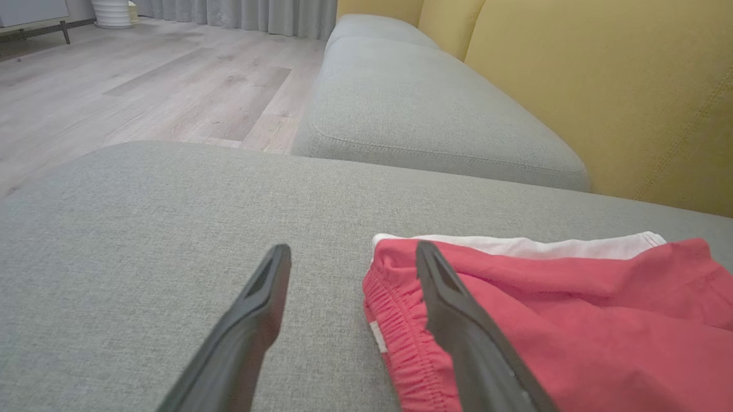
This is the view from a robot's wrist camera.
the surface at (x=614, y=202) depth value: 40 centimetres
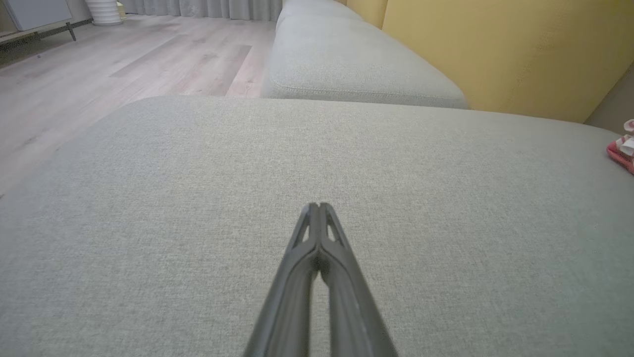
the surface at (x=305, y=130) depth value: 33 centimetres
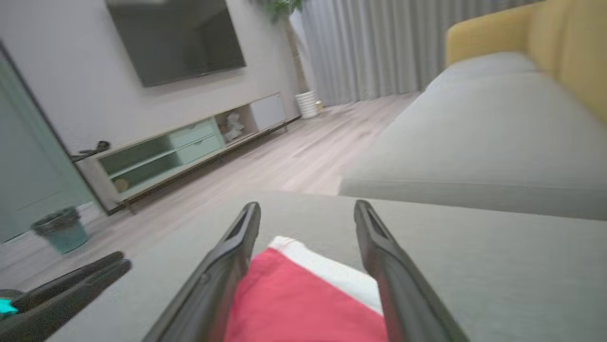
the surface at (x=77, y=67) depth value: 173 centimetres
